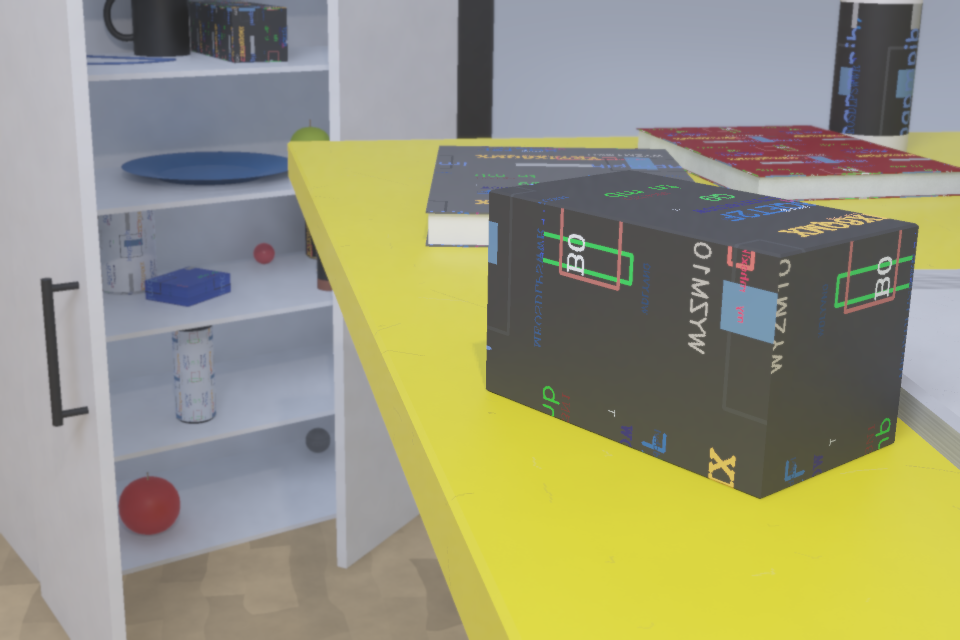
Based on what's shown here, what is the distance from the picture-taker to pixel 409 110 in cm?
164.0

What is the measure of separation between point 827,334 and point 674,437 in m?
0.055

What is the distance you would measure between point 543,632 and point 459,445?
0.116 m

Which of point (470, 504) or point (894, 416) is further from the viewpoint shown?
point (894, 416)

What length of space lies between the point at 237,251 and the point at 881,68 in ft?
3.843

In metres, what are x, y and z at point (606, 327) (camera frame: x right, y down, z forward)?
(0.040, 0.002, 0.404)

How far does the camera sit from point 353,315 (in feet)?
1.956

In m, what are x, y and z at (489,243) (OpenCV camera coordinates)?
(0.003, -0.026, 0.440)

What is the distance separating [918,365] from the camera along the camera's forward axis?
0.482 m

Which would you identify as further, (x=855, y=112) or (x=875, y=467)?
(x=855, y=112)

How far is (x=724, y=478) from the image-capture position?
1.238 ft

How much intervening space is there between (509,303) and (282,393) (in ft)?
4.679

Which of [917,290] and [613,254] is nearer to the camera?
[613,254]

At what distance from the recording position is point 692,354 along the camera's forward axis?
379mm

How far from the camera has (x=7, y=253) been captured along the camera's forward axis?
4.963ft

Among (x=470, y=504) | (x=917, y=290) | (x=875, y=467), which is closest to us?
(x=470, y=504)

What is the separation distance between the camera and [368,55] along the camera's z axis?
1.536m

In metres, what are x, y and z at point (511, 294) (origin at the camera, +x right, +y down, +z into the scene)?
(0.011, -0.009, 0.436)

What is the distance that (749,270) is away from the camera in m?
0.357

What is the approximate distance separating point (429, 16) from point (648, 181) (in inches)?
49.25

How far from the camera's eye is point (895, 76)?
978 mm

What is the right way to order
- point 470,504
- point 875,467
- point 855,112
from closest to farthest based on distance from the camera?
point 470,504
point 875,467
point 855,112

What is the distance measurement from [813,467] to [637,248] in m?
0.084
